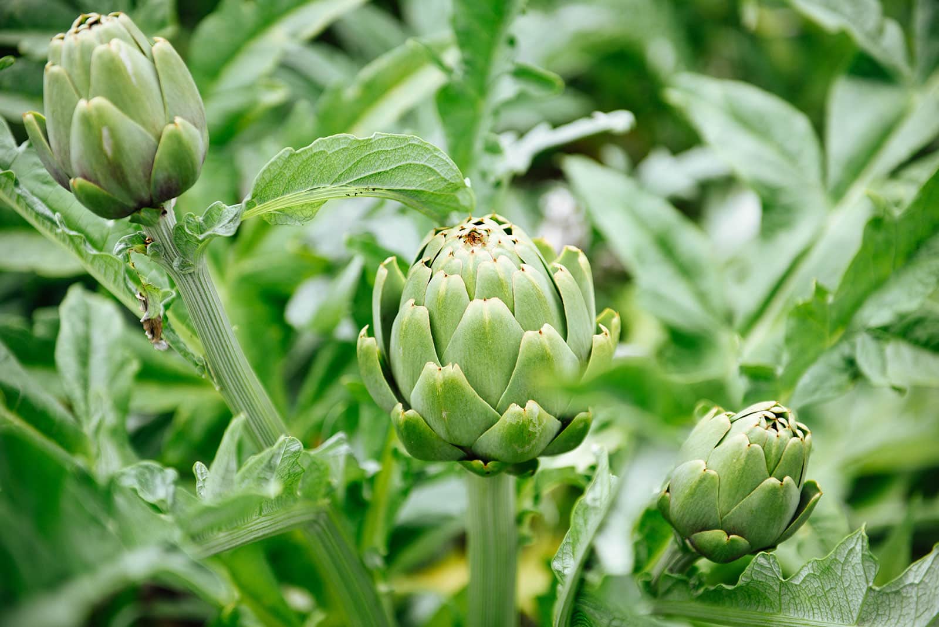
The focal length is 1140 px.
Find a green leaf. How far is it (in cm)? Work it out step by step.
Position in the image: (766, 168)
Edges: (736, 81), (783, 275)
Apparent span = sqrt((783 - 736)^2 + (275 - 81)^2) = 200 px
Actual span ≈ 11.9 cm
Distance from the camera = focal length * actual span / apparent span = 1140 * 11.9 / 200 = 67.8 cm
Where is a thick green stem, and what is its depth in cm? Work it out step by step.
Position in the image: (219, 339)
Edges: (159, 221), (272, 442)
Apparent span = sqrt((272 - 159)^2 + (442 - 221)^2) = 248 px
Actual span ≈ 10.1 cm
Distance from the camera = focal length * actual span / apparent span = 1140 * 10.1 / 248 = 46.4 cm
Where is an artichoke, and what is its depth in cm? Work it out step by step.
Position in the image: (486, 346)
Edges: (444, 458), (525, 235)
Apparent span = sqrt((525 - 444)^2 + (458 - 235)^2) = 237 px
Actual span ≈ 9.3 cm
Distance from the camera = focal length * actual span / apparent span = 1140 * 9.3 / 237 = 44.7 cm
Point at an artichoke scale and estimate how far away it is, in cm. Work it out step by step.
Position in the image: (452, 404)
Edges: (421, 373), (481, 435)
Apparent span = sqrt((481 - 421)^2 + (435 - 373)^2) = 86 px
Actual span ≈ 3.3 cm
Distance from the camera = focal length * actual span / apparent span = 1140 * 3.3 / 86 = 43.7 cm
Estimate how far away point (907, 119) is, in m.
0.691
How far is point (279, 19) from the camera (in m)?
0.664
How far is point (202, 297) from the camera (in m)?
0.458
